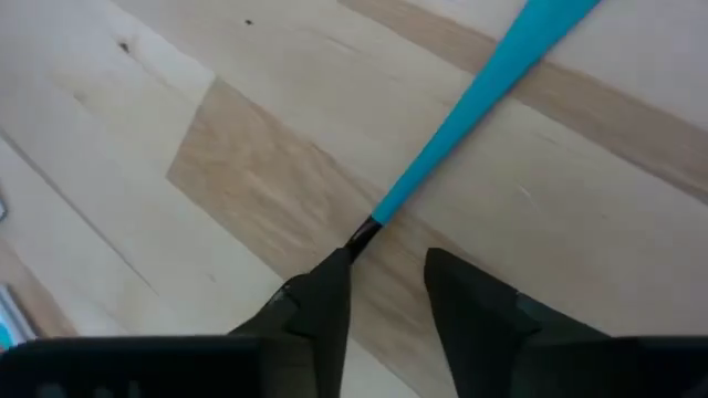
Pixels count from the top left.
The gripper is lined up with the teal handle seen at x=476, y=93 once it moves 0.021 m right and 0.050 m up.
